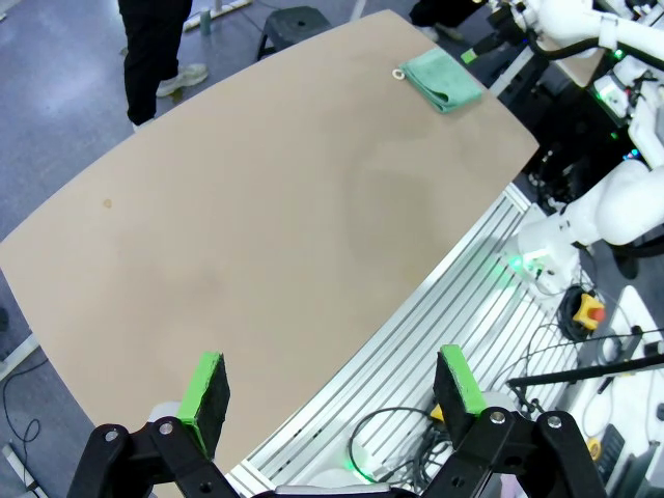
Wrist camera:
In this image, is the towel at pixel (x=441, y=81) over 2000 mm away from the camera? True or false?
false
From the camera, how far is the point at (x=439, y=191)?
approximately 773 mm
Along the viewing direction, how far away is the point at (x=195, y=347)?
approximately 573 mm
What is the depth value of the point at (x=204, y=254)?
approximately 623 mm
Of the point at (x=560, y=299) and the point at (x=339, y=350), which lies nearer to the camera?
the point at (x=339, y=350)
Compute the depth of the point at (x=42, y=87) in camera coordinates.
approximately 1554 mm
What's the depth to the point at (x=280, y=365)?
approximately 595 mm
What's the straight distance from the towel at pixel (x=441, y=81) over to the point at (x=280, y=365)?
approximately 760 mm
